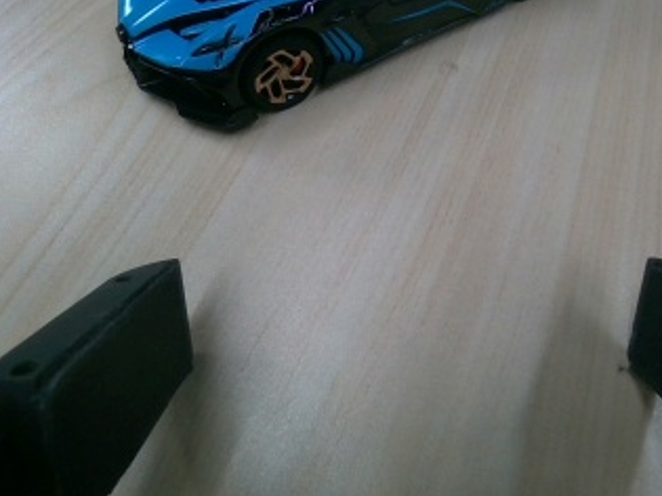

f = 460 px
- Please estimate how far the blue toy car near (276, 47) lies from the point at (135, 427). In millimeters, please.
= 87
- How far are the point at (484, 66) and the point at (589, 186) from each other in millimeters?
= 48
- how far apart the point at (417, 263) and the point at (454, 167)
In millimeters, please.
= 30
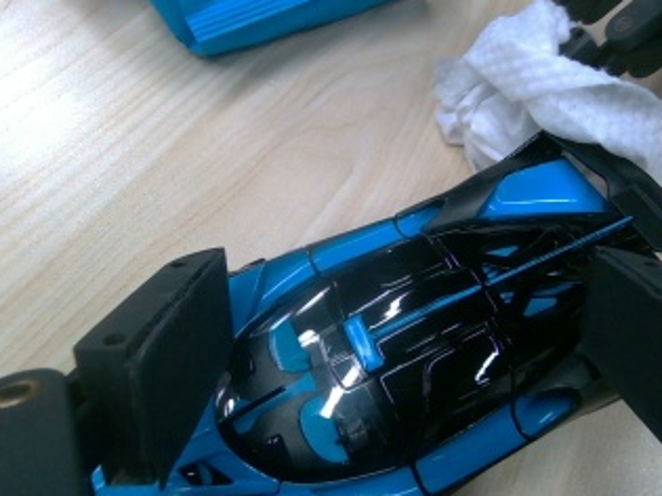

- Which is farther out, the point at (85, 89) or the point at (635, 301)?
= point at (85, 89)
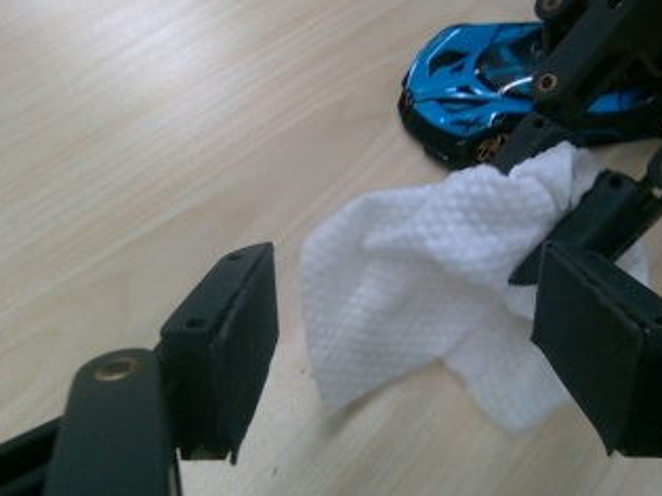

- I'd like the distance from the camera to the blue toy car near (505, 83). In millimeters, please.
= 188
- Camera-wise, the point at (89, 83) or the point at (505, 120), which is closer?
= point at (505, 120)
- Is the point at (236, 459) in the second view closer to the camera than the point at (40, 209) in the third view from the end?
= yes
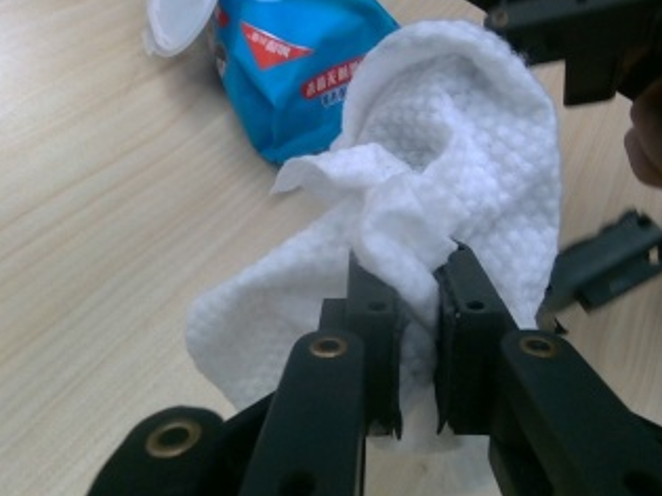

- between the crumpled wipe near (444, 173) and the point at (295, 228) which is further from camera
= point at (295, 228)
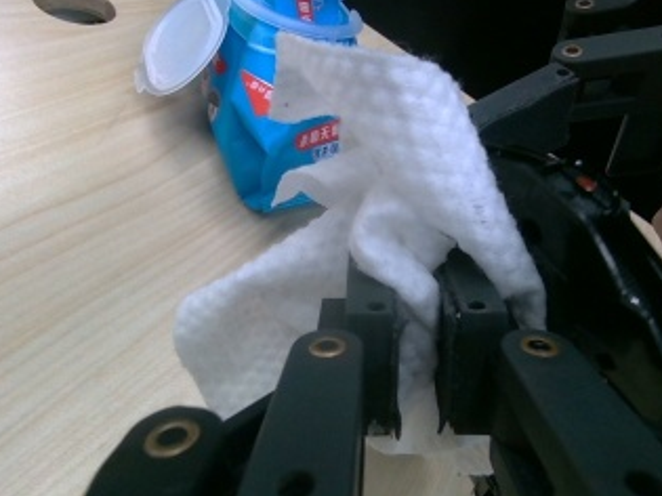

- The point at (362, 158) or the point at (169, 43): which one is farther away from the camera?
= point at (169, 43)
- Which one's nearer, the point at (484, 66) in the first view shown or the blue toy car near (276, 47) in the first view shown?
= blue toy car near (276, 47) in the first view shown
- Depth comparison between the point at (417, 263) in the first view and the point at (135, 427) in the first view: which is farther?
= point at (417, 263) in the first view
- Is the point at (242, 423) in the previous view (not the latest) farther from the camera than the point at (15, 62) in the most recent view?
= no
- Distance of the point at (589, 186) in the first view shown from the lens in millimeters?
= 112
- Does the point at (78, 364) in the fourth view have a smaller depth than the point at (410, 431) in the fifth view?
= no
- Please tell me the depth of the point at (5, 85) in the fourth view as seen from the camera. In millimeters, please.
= 264
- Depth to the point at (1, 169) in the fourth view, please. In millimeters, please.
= 237
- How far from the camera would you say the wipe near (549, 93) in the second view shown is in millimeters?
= 118
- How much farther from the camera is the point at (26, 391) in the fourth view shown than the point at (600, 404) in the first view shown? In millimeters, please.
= 100
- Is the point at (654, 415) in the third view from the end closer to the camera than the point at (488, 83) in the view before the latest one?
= yes
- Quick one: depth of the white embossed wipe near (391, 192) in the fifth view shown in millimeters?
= 90
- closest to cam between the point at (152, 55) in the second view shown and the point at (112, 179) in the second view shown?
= point at (112, 179) in the second view shown
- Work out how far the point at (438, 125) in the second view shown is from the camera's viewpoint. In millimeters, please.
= 169
